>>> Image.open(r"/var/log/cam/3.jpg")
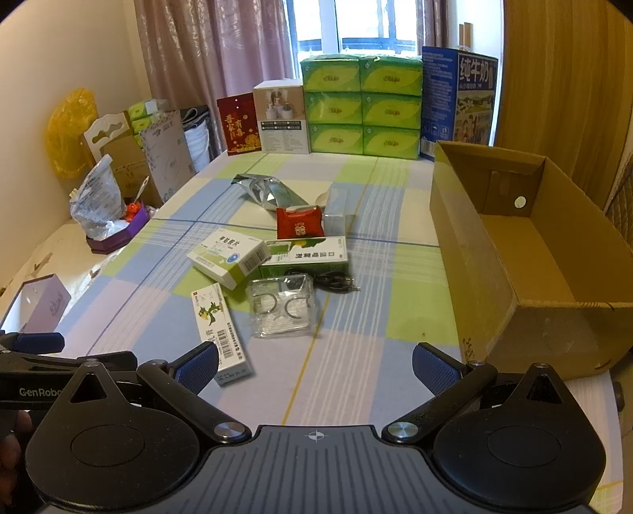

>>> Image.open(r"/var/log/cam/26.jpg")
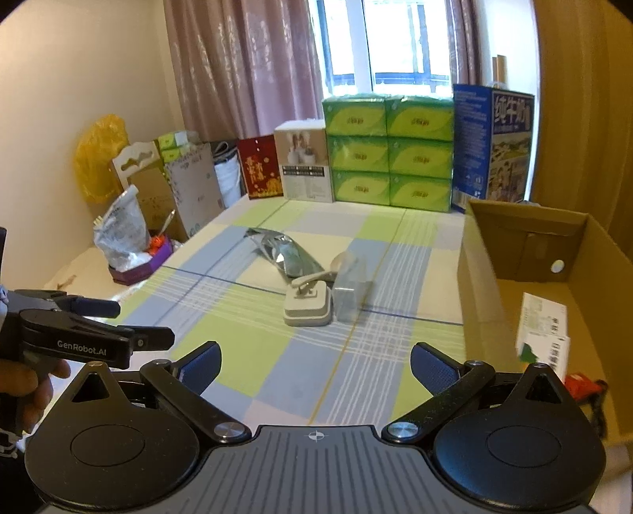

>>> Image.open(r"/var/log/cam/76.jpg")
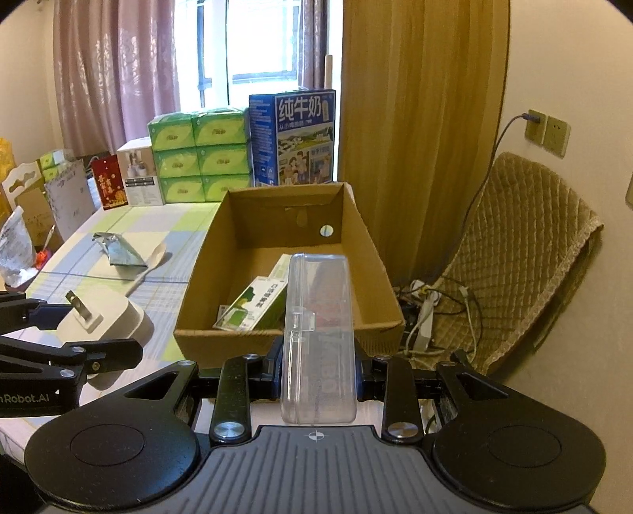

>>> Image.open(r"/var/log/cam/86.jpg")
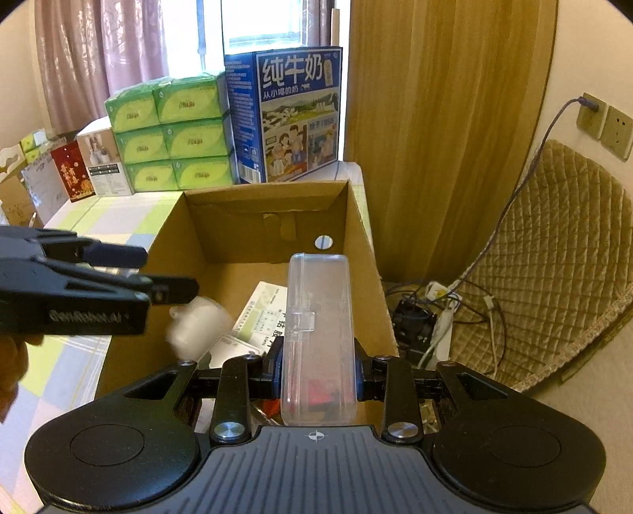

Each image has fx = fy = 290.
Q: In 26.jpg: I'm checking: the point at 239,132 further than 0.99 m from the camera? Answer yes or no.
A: Yes
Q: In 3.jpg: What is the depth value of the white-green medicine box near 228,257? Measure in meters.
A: Approximately 0.364 m
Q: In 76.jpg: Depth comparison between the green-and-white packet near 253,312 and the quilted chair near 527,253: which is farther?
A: The quilted chair
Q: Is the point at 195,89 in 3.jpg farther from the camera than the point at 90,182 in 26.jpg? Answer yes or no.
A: Yes
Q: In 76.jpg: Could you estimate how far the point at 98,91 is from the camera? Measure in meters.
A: Approximately 1.217 m
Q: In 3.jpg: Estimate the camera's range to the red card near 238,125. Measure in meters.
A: Approximately 0.688 m
